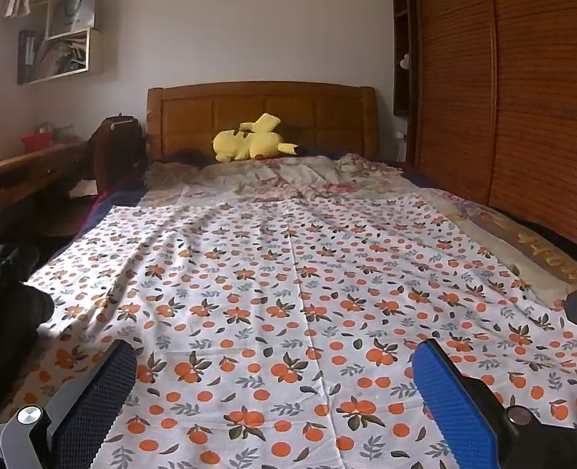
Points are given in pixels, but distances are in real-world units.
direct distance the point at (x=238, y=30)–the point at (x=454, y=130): 1.46 m
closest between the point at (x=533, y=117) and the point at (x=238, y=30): the point at (x=533, y=117)
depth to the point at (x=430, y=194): 1.19 m
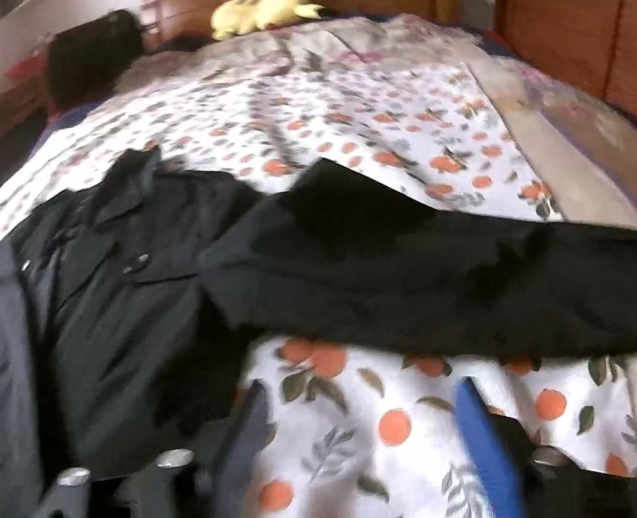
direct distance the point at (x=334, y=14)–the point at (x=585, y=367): 1.45 m
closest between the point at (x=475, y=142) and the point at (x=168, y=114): the point at (x=475, y=142)
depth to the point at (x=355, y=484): 0.17 m
